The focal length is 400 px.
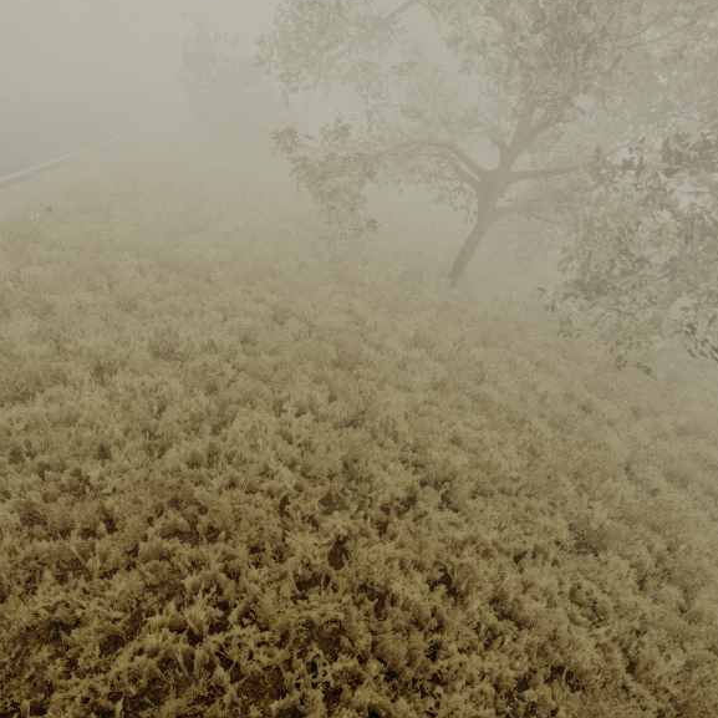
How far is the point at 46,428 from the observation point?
5.23m

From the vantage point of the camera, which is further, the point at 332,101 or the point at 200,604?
the point at 332,101

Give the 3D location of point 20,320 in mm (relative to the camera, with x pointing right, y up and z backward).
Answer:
(-5939, 672, -6977)

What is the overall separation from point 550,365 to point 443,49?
1046 inches

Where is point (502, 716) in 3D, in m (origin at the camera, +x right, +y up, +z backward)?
(1.48, -3.69, -4.10)

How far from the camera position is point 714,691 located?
4.56m

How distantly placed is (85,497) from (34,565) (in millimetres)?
948

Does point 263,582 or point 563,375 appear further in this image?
point 563,375

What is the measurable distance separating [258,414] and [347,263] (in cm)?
720

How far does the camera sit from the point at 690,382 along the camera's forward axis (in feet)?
39.0

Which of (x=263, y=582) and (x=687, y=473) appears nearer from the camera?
(x=263, y=582)

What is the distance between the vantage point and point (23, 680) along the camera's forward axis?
370cm

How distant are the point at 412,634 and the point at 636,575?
3.77 metres

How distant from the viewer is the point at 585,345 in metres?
12.2

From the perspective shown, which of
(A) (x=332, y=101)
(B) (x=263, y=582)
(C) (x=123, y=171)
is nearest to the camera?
(B) (x=263, y=582)

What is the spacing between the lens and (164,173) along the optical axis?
52.0ft

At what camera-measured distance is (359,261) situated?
41.2 feet

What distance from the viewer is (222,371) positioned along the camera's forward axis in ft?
23.7

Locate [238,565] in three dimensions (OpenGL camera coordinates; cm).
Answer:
(-146, -251, -481)

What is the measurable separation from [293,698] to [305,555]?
1360mm

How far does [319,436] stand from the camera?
6808mm

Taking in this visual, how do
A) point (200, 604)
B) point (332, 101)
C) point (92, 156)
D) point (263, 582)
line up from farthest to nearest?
point (332, 101) → point (92, 156) → point (263, 582) → point (200, 604)

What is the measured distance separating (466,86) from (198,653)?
30949 mm
